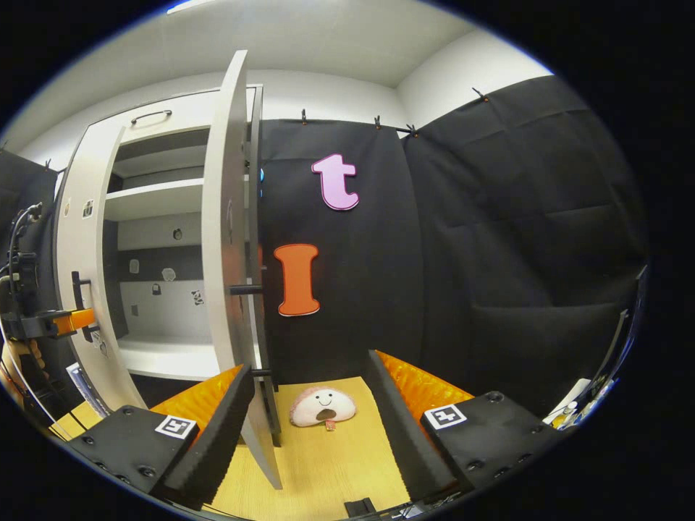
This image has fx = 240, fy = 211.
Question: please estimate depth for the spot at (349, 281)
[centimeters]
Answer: Roughly 100.7 centimeters

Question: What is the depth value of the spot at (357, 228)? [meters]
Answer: Roughly 1.030 meters

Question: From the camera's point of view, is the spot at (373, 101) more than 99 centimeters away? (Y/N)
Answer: Y

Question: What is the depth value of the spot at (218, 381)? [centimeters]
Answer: Roughly 9.9 centimeters

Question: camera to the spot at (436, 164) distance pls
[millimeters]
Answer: Roughly 1047 millimeters

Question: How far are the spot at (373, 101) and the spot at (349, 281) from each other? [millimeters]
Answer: Roughly 1534 millimeters

